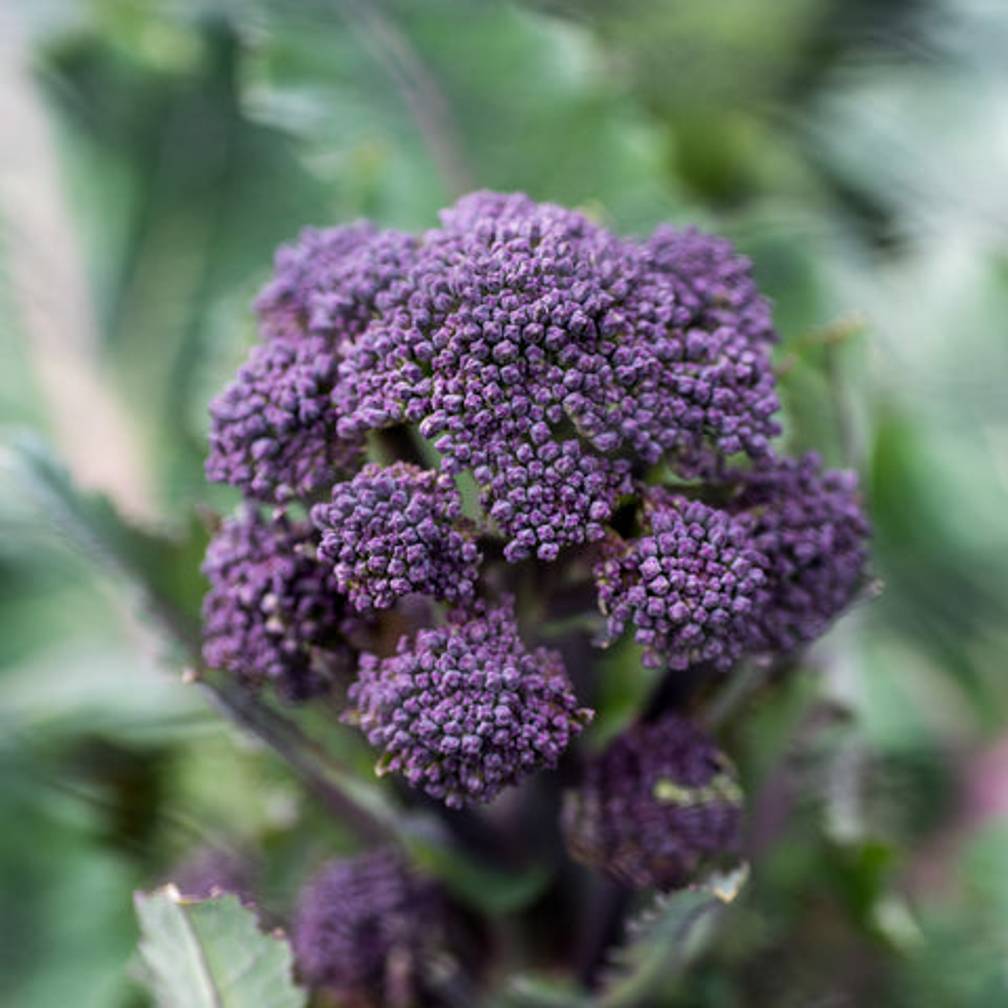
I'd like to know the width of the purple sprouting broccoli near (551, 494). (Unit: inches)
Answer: around 3.0 in
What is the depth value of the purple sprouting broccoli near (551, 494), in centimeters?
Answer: around 21.6 cm
